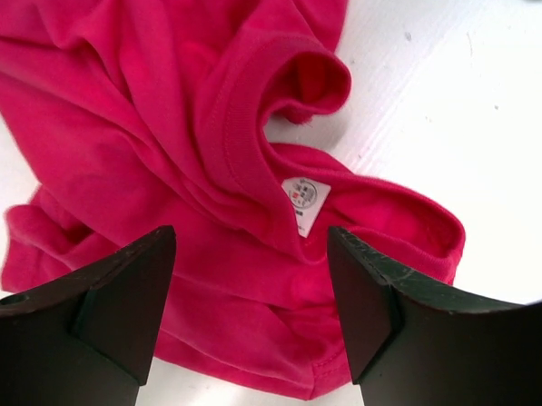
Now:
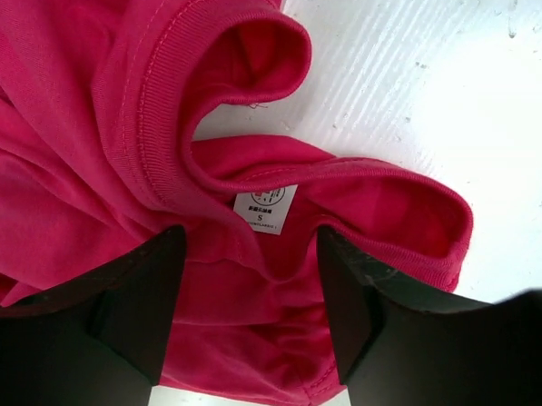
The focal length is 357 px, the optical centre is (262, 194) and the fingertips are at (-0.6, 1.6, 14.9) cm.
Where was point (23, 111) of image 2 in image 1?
[137, 100]
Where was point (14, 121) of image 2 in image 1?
[128, 107]
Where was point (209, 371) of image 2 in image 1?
[229, 343]
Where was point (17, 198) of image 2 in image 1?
[115, 164]
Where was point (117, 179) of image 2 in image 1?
[197, 157]
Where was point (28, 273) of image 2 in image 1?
[105, 226]
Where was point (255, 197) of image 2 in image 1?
[293, 196]
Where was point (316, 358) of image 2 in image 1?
[324, 341]
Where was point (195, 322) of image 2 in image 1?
[228, 292]
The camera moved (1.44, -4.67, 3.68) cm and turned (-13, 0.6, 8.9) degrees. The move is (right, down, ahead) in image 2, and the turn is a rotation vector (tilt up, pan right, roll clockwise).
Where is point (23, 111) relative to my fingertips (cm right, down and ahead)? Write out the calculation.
Same point in image 1: (137, 100)
Lens distortion: small
With the camera's turn undone = (137, 100) rotated by (13, -0.6, -8.9) degrees = (101, 30)
Disparity in y = 30 − 111 = -81 px
Pixels from centre = 30 − 194 = -164 px
Depth = (focal length × move down − pixels from centre × move ahead) ÷ disparity = (357 × (-4.67) − (-164) × 3.68) ÷ (-81) = (-1667.19 − (-603.52)) ÷ (-81) = -1063.67 ÷ (-81) = 13.1 cm
Right of the camera ≈ -8.9 cm
Down from the camera ≈ -3.1 cm
Offset = (right, down, depth) − fingertips = (-8.9, -3.1, 13.1) − (-0.6, 1.6, 14.9) = (-8.3, -4.7, -1.8) cm
Is that point where the fingertips would close? no
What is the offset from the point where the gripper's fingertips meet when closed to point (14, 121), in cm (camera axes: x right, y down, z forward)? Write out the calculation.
Same point in image 1: (128, 107)
Lens distortion: small
With the camera's turn undone = (128, 107) rotated by (13, -0.6, -8.9) degrees = (93, 39)
Disparity in y = 39 − 121 = -82 px
Pixels from centre = 39 − 194 = -155 px
Depth = (focal length × move down − pixels from centre × move ahead) ÷ disparity = (357 × (-4.67) − (-155) × 3.68) ÷ (-82) = (-1667.19 − (-570.4)) ÷ (-82) = -1096.79 ÷ (-82) = 13.4 cm
Right of the camera = (x − centre x) × depth ÷ focal length = (14 − 262) × 13.4 ÷ 357 = -9.3 cm
Down from the camera = (y − centre y) × depth ÷ focal length = (121 − 194) × 13.4 ÷ 357 = -2.7 cm
Offset = (right, down, depth) − fingertips = (-9.3, -2.7, 13.4) − (-0.6, 1.6, 14.9) = (-8.7, -4.3, -1.5) cm
Is that point where the fingertips would close? no
